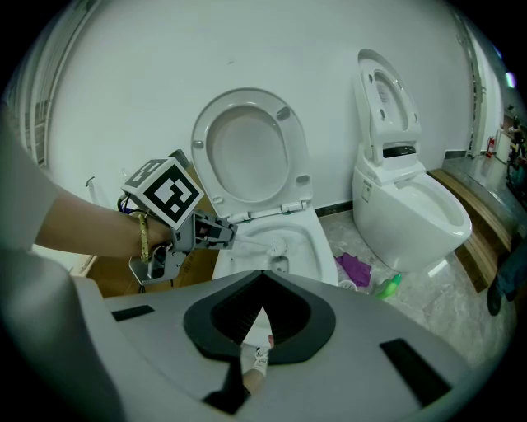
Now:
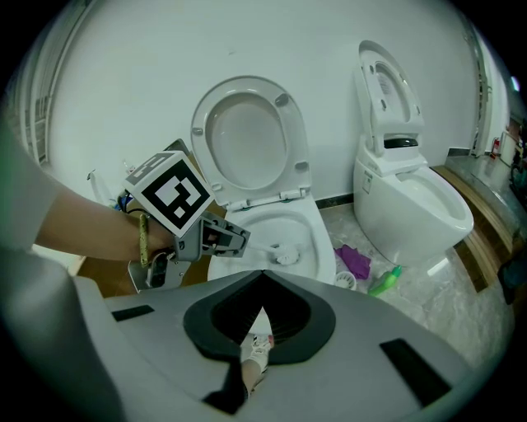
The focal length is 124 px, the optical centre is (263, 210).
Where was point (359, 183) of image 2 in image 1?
[358, 191]
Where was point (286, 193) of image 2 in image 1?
[287, 205]
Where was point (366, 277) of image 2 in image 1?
[366, 284]
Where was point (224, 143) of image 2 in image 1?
[225, 156]
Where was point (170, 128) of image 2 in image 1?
[169, 138]
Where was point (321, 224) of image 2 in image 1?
[322, 234]
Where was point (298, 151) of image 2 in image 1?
[299, 163]
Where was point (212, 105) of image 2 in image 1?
[212, 118]
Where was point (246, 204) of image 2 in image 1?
[247, 216]
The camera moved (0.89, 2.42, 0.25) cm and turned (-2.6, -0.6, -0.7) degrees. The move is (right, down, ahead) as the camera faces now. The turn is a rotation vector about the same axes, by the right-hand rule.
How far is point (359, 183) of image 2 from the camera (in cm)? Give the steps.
Same point in image 1: (358, 191)
Lens distortion: too large to triangulate
Estimated depth ≈ 57.1 cm
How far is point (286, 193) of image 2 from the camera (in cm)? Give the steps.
Same point in image 1: (287, 205)
Lens distortion: small
Corrected for the turn = (287, 205) rotated by (2.6, 0.6, 0.7) degrees = (289, 200)
Disparity in y = 200 - 193 = 7 px, too small to triangulate
Estimated depth ≈ 43.0 cm
